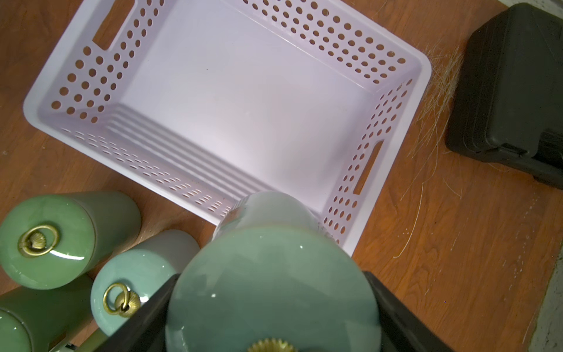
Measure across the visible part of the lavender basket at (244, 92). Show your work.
Actual size ≈ 34.2 cm
Edges: (71, 20), (392, 163)
Size in pixels = √((392 − 71)² + (163 − 20)²) = 351 px
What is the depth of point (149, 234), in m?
0.262
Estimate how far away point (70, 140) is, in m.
0.181
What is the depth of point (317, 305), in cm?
6.2
